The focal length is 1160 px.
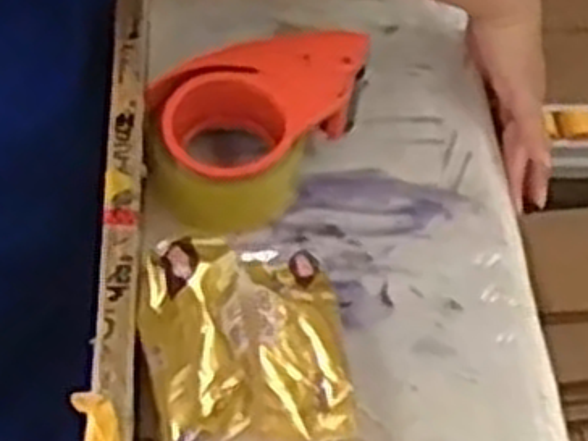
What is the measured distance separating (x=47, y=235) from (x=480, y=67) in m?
0.361

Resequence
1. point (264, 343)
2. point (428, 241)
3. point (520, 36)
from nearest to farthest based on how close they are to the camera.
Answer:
point (264, 343) < point (428, 241) < point (520, 36)

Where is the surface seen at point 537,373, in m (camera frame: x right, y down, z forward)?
(0.137, 0.087, 0.676)

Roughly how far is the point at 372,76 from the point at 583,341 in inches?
23.85

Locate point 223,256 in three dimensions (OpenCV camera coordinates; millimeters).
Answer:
(-40, 20, 651)

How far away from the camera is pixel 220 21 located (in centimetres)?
86.3

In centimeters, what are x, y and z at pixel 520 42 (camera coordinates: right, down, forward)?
(15.4, -12.2, 80.5)

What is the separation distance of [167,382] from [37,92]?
26.5 cm

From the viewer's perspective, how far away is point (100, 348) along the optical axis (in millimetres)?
591

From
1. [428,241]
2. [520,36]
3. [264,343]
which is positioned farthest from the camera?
[520,36]

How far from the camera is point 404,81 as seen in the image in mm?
806

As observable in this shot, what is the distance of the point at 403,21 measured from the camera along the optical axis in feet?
2.795

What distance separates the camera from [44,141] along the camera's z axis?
834 millimetres

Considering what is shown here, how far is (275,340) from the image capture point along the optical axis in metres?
0.609

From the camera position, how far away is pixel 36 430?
1.231m

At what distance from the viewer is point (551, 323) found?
4.273ft

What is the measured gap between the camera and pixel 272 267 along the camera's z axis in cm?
67.7

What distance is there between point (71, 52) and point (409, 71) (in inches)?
9.16

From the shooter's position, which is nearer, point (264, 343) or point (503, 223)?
point (264, 343)

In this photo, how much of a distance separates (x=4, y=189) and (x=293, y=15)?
0.253m

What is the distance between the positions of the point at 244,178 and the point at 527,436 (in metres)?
0.222
